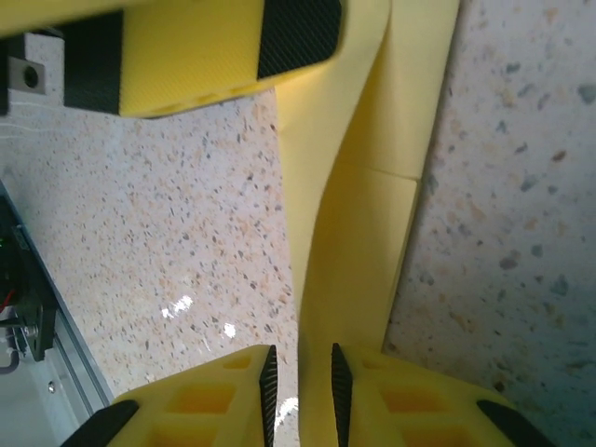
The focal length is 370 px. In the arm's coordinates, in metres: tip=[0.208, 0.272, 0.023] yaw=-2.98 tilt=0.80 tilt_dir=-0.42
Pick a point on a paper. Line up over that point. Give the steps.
Paper: pixel (357, 118)
Spot straight below the gripper: (339, 345)
Gap right in the image ≈ 0.007 m
Gap up in the image ≈ 0.063 m
Image right, in the arm's axes = (cos(yaw), sin(yaw)) = (cos(-2.98), sin(-2.98)) = (-0.987, -0.161)
Image up, in the arm's axes = (-sin(yaw), cos(yaw)) = (0.161, -0.987)
Move = gap right * image right + gap up * image up = 0.007 * (-0.987, -0.161) + 0.063 * (0.161, -0.987) = (0.003, -0.063) m
Target = tip + move = (0.208, 0.272) + (0.003, -0.063) = (0.211, 0.209) m
Distance to move = sqrt(0.003^2 + (-0.063)^2) = 0.063 m
Already lined up (within 0.02 m)? 0.063 >= 0.02, so no
